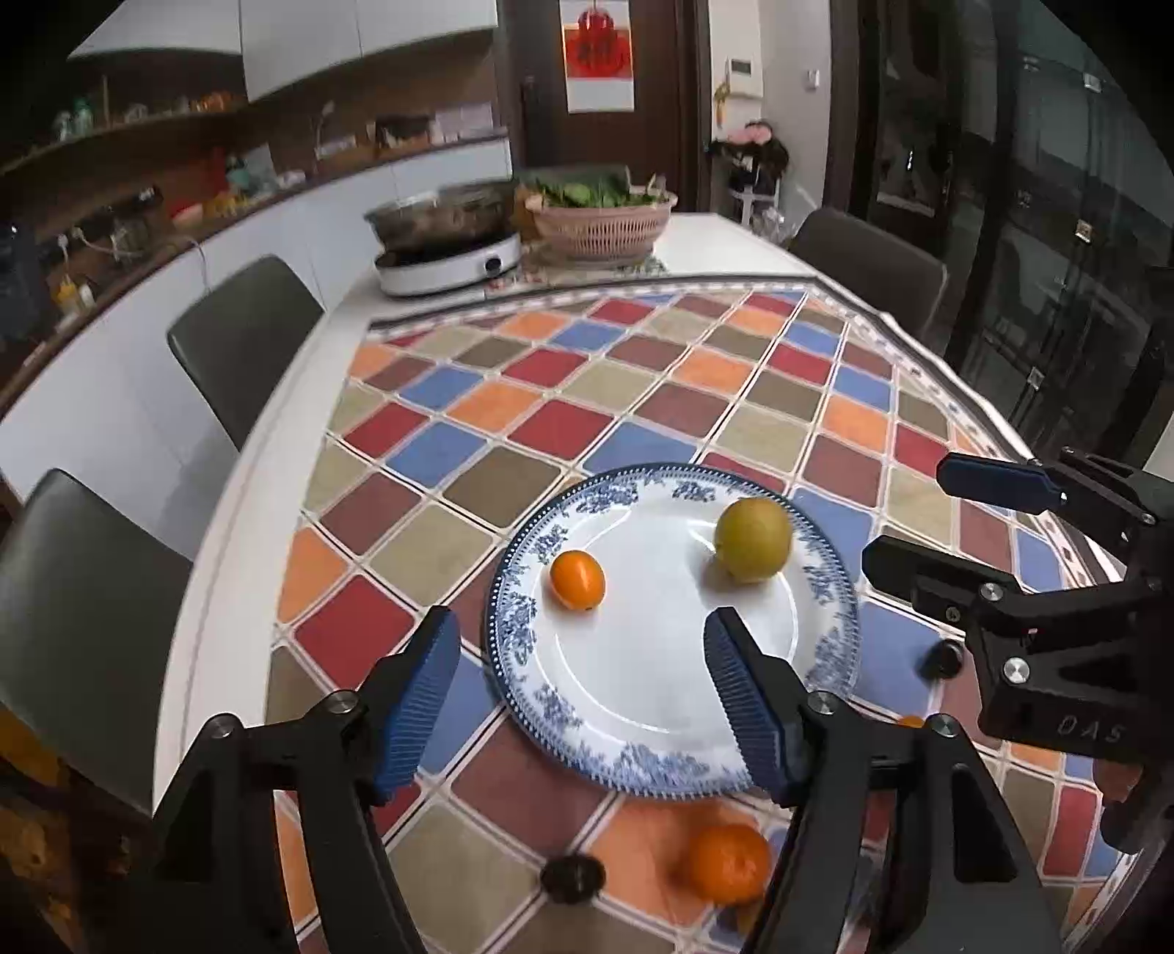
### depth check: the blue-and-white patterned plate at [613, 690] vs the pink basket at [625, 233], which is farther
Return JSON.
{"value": "pink basket"}

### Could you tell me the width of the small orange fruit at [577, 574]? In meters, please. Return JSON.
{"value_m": 0.029}

